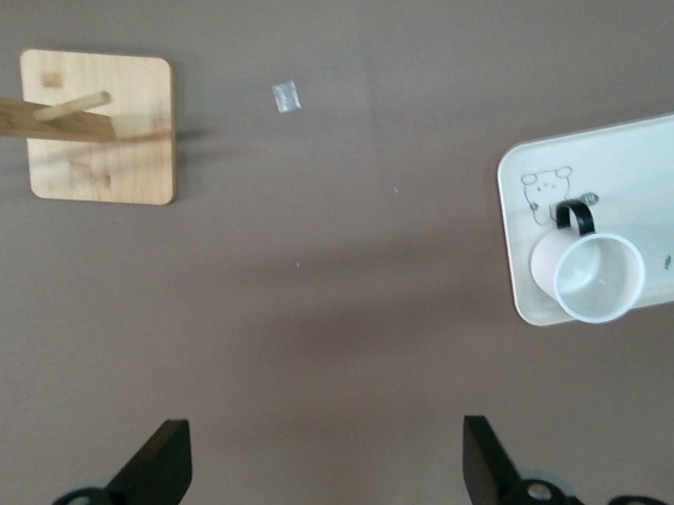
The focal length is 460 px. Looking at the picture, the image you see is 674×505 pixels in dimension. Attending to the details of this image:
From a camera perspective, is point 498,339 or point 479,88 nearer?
point 479,88

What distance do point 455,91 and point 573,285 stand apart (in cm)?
27.1

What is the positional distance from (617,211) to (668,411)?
276 mm

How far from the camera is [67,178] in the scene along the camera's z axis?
0.54 m

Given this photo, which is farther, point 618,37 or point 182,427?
point 618,37

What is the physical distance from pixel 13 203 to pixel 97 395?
25.4cm

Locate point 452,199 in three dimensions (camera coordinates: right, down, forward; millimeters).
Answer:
(134, -61, 533)

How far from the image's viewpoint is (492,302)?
55.5 centimetres

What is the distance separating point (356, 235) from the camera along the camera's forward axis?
545 mm

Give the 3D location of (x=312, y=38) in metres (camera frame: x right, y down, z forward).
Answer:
(-0.026, -0.233, 0.505)

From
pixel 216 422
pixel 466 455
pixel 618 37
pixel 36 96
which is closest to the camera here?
pixel 466 455

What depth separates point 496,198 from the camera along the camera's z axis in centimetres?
53.1

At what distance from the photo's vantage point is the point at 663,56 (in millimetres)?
492

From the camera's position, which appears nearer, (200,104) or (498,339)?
(200,104)

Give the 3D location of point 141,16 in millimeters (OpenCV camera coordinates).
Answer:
(-211, -256, 508)

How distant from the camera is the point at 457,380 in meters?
0.58

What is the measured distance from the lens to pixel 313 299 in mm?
562

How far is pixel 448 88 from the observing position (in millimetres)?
509

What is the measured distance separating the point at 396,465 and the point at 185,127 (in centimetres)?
49.4

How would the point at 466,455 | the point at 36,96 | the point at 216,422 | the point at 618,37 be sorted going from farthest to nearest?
the point at 216,422 > the point at 36,96 > the point at 618,37 > the point at 466,455

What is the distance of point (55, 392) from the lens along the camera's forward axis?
599 mm

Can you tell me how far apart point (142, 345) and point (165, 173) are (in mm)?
215

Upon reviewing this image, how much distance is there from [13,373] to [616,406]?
0.77 meters
